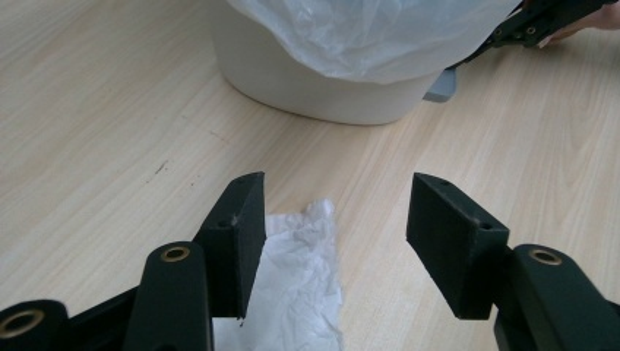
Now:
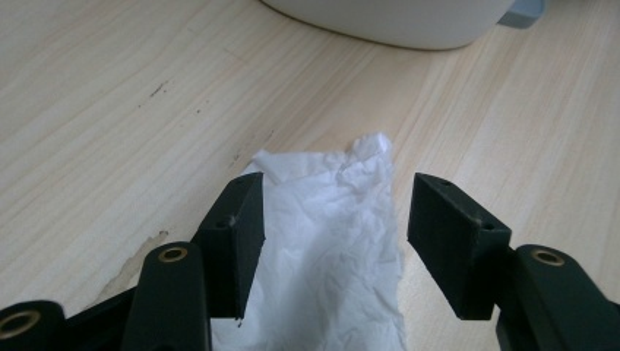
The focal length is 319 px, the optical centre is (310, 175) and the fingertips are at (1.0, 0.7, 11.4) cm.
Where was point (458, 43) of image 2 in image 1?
[391, 118]
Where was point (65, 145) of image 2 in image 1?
[93, 216]
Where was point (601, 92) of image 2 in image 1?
[498, 153]
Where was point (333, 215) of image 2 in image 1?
[292, 262]
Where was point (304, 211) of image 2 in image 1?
[271, 260]
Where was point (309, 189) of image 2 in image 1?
[274, 244]
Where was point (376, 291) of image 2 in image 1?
[323, 316]
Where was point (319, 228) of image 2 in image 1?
[282, 272]
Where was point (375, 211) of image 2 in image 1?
[323, 257]
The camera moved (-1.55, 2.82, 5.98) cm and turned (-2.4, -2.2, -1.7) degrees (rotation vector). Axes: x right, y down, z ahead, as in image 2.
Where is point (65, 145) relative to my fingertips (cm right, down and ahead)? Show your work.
Same point in image 1: (93, 216)
Lens distortion: small
With the camera's turn undone = (93, 216) rotated by (2.4, 2.2, 1.7) degrees = (110, 196)
Shift in y = 196 - 145 = 51 px
Pixels from centre = 196 - 175 = 21 px
Depth = (focal length * move down - pixels from centre * move ahead) / shift = (319 * 2.82 - 21 * 5.98) / 51 = (899.58 - 125.58) / 51 = 774 / 51 = 15.2 cm
Right of the camera = (x - centre x) * depth / focal length = (65 - 310) * 15.2 / 319 = -11.7 cm
Down from the camera = (y - centre y) * depth / focal length = (145 - 175) * 15.2 / 319 = -1.4 cm
From the fingertips = (right, down, depth) - fingertips = (-11.7, -1.4, 15.2) - (1.0, 0.7, 11.4) = (-12.7, -2.1, 3.8) cm
Between the fingers? no
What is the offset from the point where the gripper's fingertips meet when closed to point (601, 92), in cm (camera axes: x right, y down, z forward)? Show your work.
Same point in image 1: (498, 153)
Lens distortion: small
With the camera's turn undone = (498, 153) rotated by (2.4, 2.2, 1.7) degrees = (516, 145)
Shift in x = 516 - 601 = -85 px
Pixels from centre = 516 - 310 = 206 px
Depth = (focal length * move right - pixels from centre * move ahead) / shift = (319 * (-1.55) - 206 * 5.98) / (-85) = (-494.45 - 1231.88) / (-85) = -1726.33 / (-85) = 20.3 cm
Right of the camera: about 18.8 cm
Down from the camera: about -5.3 cm
From the fingertips = (right, down, depth) - fingertips = (18.8, -5.3, 20.3) - (1.0, 0.7, 11.4) = (17.8, -6.0, 8.9) cm
Between the fingers? no
